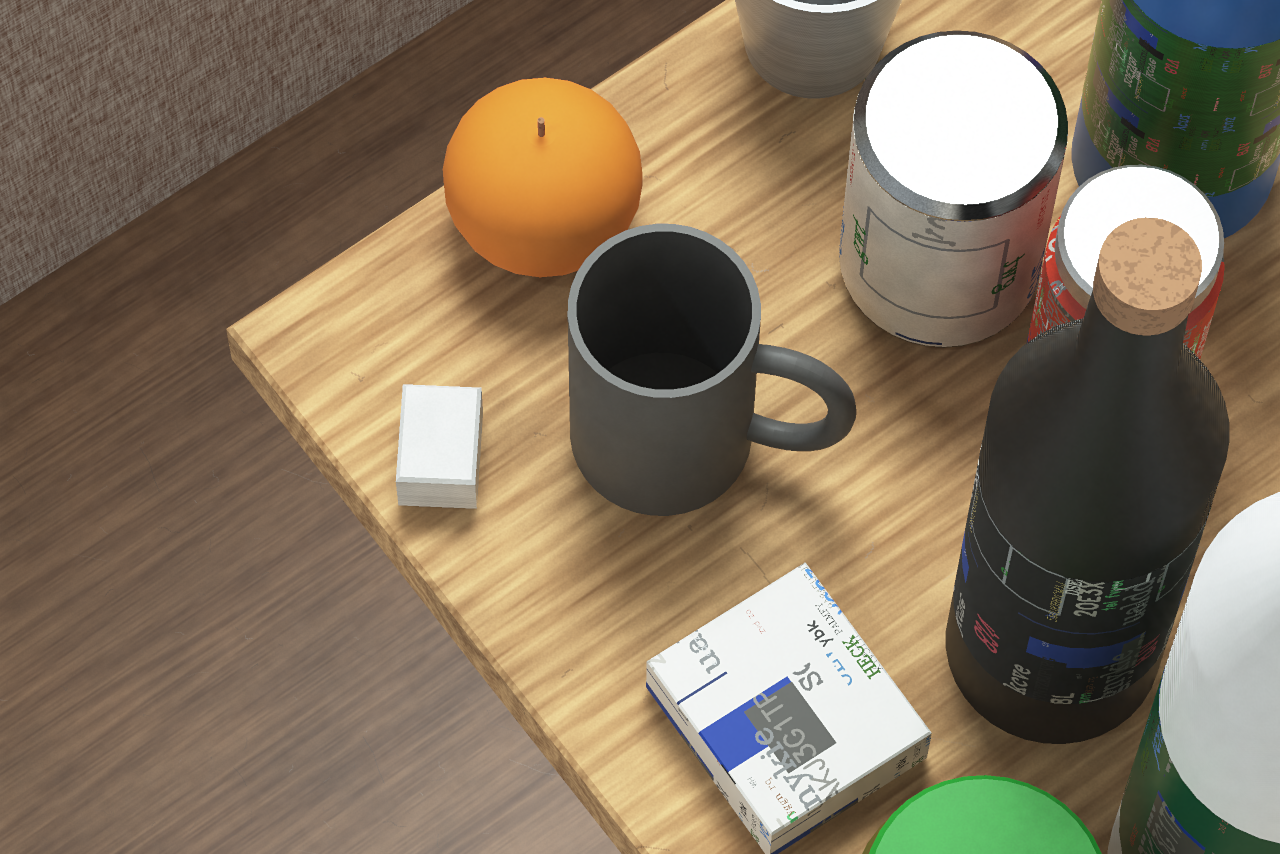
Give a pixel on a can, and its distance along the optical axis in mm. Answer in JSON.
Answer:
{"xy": [951, 187], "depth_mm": 1476}

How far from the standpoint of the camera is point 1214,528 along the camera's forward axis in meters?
1.545

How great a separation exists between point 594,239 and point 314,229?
0.758 metres

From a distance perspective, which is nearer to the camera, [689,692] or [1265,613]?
[1265,613]

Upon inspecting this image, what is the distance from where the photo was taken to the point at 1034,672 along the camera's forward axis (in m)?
1.454

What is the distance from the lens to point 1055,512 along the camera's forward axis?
1340 millimetres

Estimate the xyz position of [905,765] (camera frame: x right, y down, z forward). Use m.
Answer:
(0.092, 0.117, 1.498)

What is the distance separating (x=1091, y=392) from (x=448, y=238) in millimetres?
357

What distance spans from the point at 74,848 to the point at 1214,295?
868 millimetres

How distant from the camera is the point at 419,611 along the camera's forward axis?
7.205 ft

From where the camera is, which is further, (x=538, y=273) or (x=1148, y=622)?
(x=538, y=273)

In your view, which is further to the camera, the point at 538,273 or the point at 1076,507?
the point at 538,273

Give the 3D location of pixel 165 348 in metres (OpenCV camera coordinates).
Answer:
(-0.247, -0.041, 2.256)

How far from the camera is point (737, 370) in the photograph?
1.460m

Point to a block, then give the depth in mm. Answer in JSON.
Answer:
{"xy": [439, 446], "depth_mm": 1529}

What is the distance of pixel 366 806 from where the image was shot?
84.77 inches

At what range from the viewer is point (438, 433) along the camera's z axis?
5.025 feet

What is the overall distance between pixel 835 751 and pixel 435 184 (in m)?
0.868

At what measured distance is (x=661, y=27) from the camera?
7.664ft
